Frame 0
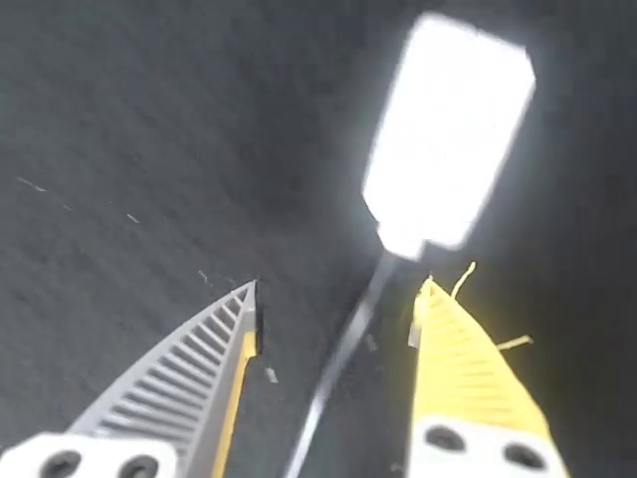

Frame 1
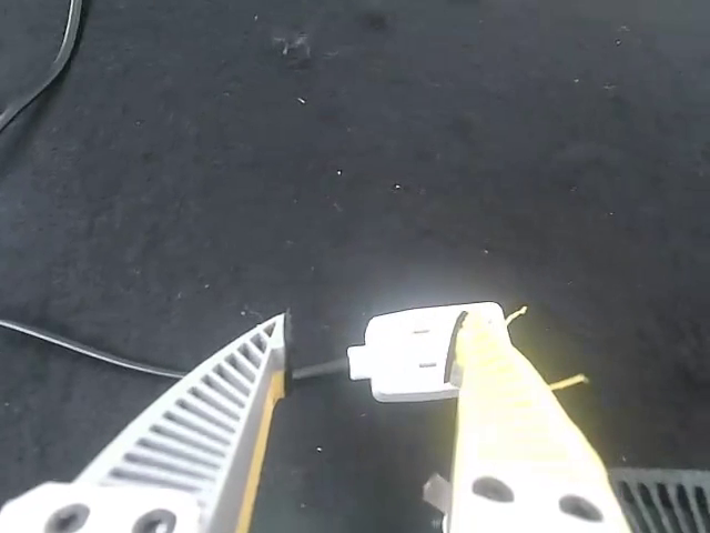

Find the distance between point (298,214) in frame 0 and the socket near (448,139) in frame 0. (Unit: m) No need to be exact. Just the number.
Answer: 0.05
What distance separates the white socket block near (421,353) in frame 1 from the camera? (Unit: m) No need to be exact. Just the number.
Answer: 0.17
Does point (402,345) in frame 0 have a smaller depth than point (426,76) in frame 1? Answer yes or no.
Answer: yes
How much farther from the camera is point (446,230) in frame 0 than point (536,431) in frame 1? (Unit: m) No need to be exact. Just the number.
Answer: 0.06
